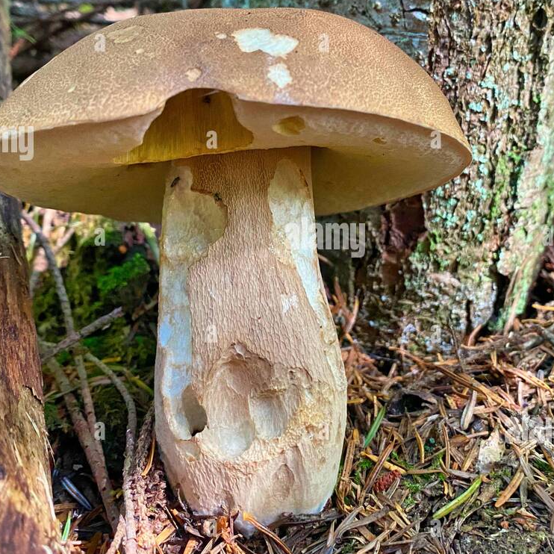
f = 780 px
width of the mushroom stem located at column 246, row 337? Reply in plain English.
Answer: 5.2cm
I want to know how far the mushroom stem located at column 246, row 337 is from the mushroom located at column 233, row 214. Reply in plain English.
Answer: Just about 3.7cm.
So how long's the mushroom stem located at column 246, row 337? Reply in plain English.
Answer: Probably 10.9cm.
